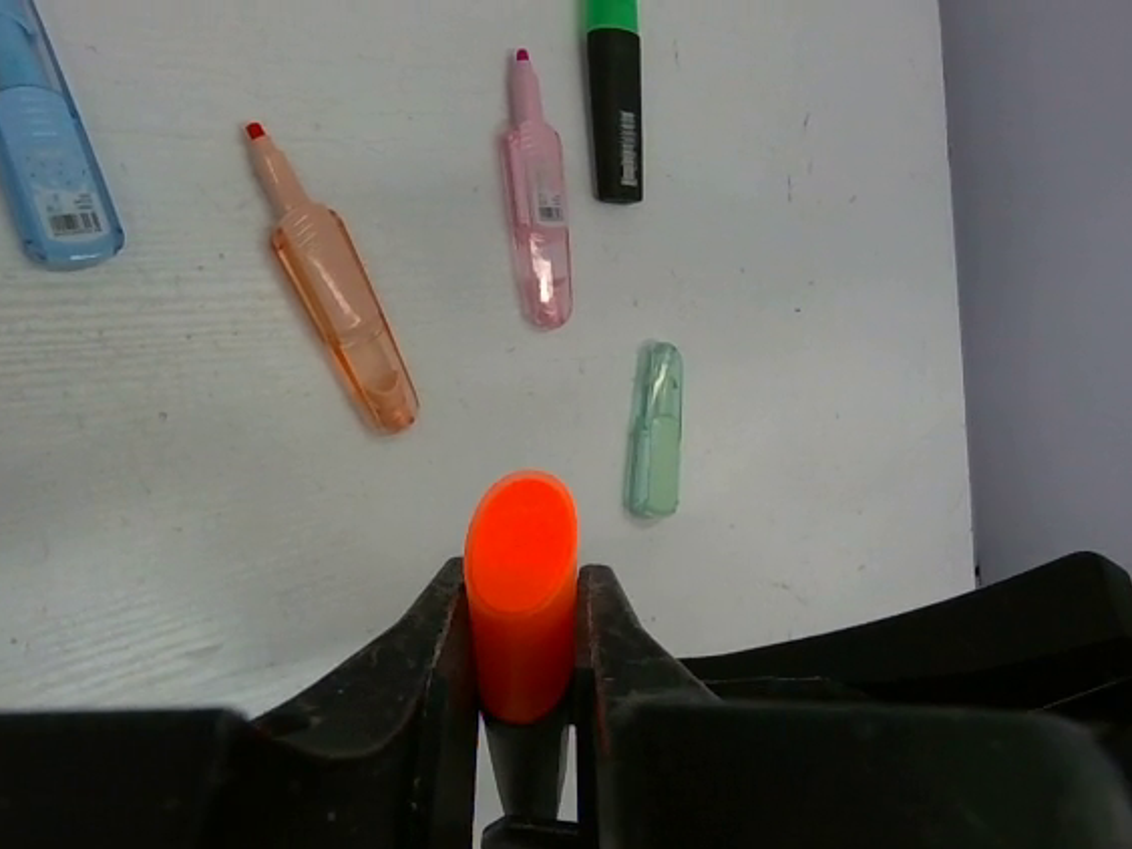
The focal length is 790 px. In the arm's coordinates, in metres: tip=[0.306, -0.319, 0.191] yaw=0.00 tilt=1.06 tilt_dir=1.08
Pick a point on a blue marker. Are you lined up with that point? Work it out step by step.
Blue marker: pixel (61, 202)
Where the gripper would land if lowered vertically: (247, 536)
Error right in the picture ≈ -0.059 m
Error up in the picture ≈ 0.101 m
Picture right, in the arm's axes = (cos(yaw), sin(yaw)) = (cos(0.00), sin(0.00)) = (1.000, 0.000)
Picture up, in the arm's axes = (-sin(yaw), cos(yaw)) = (0.000, 1.000)
Move = error right × picture right + error up × picture up = -0.059 × (1.000, 0.000) + 0.101 × (0.000, 1.000) = (-0.059, 0.101) m
Goal = tip + move = (0.306, -0.319) + (-0.059, 0.101) = (0.247, -0.218) m
Distance to move = √((-0.059)² + 0.101²) = 0.117 m
Lined up (within 0.02 m)? 0.117 ≥ 0.02, so no
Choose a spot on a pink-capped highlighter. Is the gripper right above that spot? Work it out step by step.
Pink-capped highlighter: pixel (529, 149)
Where the gripper would land if lowered vertically: (247, 536)
Error right in the picture ≈ 0.108 m
Error up in the picture ≈ 0.158 m
Picture right, in the arm's axes = (cos(yaw), sin(yaw)) = (cos(0.00), sin(0.00)) = (1.000, 0.000)
Picture up, in the arm's axes = (-sin(yaw), cos(yaw)) = (0.000, 1.000)
Move = error right × picture right + error up × picture up = 0.108 × (1.000, 0.000) + 0.158 × (0.000, 1.000) = (0.108, 0.158) m
Goal = tip + move = (0.306, -0.319) + (0.108, 0.158) = (0.414, -0.161) m
Distance to move = √(0.108² + 0.158²) = 0.191 m
Lined up (within 0.02 m)? 0.191 ≥ 0.02, so no
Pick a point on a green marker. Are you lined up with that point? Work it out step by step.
Green marker: pixel (614, 99)
Where the gripper would land if lowered vertically: (247, 536)
Error right in the picture ≈ 0.152 m
Error up in the picture ≈ 0.191 m
Picture right, in the arm's axes = (cos(yaw), sin(yaw)) = (cos(0.00), sin(0.00)) = (1.000, 0.000)
Picture up, in the arm's axes = (-sin(yaw), cos(yaw)) = (0.000, 1.000)
Move = error right × picture right + error up × picture up = 0.152 × (1.000, 0.000) + 0.191 × (0.000, 1.000) = (0.152, 0.191) m
Goal = tip + move = (0.306, -0.319) + (0.152, 0.191) = (0.458, -0.128) m
Distance to move = √(0.152² + 0.191²) = 0.244 m
Lined up (within 0.02 m)? 0.244 ≥ 0.02, so no
